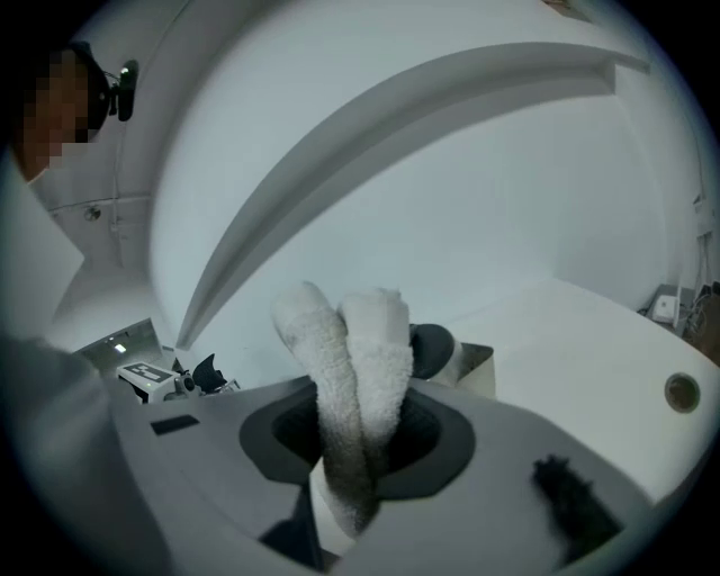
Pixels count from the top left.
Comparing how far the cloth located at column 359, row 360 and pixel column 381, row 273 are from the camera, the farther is pixel column 381, row 273.
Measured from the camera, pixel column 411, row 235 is 49.9 centimeters away.
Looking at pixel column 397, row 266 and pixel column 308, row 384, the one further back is pixel column 397, row 266.
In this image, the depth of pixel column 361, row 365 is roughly 7.4 centimeters.
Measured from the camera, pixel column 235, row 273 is 82.8 centimeters away.
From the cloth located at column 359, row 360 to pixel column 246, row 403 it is 5.4 centimeters.
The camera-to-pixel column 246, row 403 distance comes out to 5.7 centimeters.
